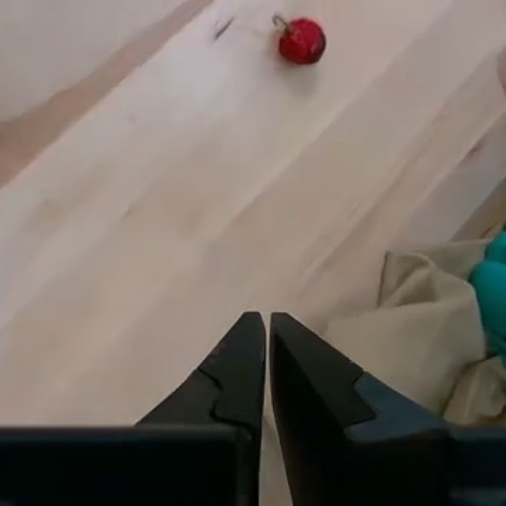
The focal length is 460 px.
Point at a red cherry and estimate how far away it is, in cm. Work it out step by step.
Location: (300, 41)
Edges: (277, 39), (325, 39)
Size in the image = 325 - 277 = 48 px
True size ≈ 2.4 cm
Distance from the camera = focal length × true size / size in the image = 460 × 2.4 / 48 = 23.0 cm
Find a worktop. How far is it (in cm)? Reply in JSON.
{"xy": [34, 211], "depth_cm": 19.8}
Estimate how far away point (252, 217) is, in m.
0.248
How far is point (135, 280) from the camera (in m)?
0.226
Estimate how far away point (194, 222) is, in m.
0.233
